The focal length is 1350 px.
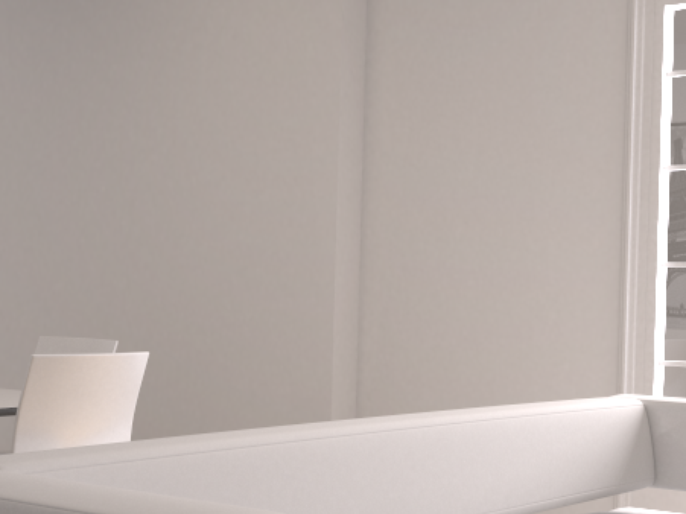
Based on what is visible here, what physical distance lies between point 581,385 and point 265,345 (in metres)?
1.69

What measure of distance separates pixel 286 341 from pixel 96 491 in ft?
15.3

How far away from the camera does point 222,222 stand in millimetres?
6859

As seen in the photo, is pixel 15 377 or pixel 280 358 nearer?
pixel 280 358

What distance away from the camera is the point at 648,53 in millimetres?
5578

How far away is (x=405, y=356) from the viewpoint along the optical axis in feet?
20.8

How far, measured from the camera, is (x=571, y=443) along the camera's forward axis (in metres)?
3.52

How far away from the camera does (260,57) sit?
673 cm

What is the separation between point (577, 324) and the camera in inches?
226

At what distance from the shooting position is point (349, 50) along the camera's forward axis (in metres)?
6.45

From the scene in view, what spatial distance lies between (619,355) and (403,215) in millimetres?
1321

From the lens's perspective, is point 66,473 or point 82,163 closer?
point 66,473

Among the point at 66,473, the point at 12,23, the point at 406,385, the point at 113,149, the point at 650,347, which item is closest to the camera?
the point at 66,473

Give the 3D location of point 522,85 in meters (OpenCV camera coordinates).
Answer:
(0.80, -0.76, 5.97)

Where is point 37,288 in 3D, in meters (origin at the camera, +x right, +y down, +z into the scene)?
(-1.70, 0.18, 7.75)

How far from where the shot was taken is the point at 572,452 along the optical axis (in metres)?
3.52

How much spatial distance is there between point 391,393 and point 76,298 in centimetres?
208

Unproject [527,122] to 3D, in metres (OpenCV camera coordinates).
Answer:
(0.82, -0.60, 5.95)

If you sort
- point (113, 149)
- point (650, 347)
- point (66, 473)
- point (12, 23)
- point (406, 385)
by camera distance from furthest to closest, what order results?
point (12, 23) > point (113, 149) > point (406, 385) > point (650, 347) > point (66, 473)

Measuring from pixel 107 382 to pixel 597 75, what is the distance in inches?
99.8

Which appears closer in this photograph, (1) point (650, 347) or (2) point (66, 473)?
(2) point (66, 473)

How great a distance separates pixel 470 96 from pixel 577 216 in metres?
0.80

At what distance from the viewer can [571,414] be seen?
356 centimetres
